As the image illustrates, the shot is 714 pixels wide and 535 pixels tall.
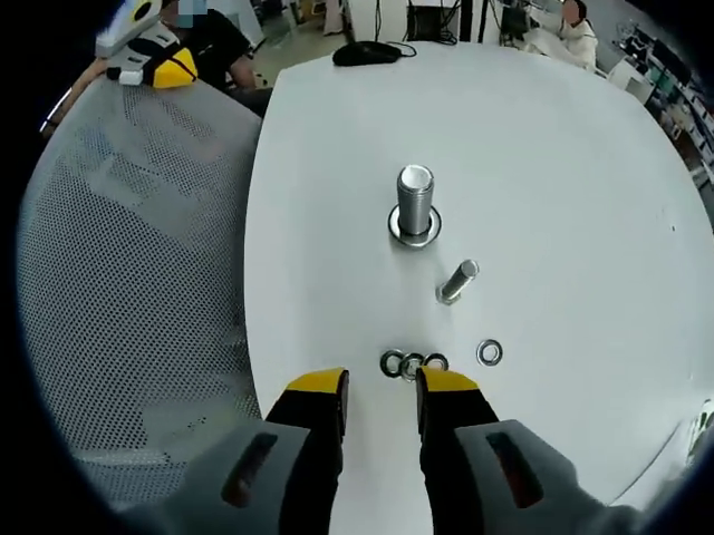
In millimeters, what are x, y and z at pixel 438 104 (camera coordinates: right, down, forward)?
(80, -193, 222)

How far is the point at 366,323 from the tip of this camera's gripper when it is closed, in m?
0.039

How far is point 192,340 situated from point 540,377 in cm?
28.3

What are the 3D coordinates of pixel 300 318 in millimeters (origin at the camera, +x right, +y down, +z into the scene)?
(-52, 38, 167)

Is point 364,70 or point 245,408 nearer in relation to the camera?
point 245,408

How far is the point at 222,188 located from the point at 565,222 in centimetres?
34.9

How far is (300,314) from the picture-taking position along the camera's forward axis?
0.168m

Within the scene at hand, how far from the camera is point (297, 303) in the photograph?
0.561ft

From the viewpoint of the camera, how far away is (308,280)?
175mm

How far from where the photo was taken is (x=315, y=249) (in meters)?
0.183

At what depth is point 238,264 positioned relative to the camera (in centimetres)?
21.0

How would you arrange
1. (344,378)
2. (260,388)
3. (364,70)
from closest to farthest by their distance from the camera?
1. (344,378)
2. (260,388)
3. (364,70)

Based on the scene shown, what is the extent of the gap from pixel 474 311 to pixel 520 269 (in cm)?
5.2

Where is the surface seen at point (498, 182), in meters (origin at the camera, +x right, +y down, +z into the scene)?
(0.114, -0.076, 0.180)

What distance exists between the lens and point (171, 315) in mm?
143

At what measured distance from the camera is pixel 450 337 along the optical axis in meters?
0.149

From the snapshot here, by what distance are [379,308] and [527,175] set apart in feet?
0.612

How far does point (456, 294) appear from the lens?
147mm

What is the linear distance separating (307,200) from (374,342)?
0.438ft

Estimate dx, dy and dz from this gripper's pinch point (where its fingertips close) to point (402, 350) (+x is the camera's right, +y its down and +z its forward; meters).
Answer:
(0.010, 0.001, 0.023)

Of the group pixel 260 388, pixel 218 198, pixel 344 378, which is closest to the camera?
pixel 344 378

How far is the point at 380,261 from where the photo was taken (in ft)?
0.565

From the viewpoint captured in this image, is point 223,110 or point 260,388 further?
point 223,110

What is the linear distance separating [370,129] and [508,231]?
168mm

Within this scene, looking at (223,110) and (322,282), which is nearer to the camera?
(322,282)

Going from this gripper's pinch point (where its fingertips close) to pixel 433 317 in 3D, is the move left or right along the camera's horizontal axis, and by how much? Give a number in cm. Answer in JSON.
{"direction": "right", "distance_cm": 3.1}

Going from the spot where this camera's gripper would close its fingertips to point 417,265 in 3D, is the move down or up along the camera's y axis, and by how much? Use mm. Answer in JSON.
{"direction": "up", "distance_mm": 56}
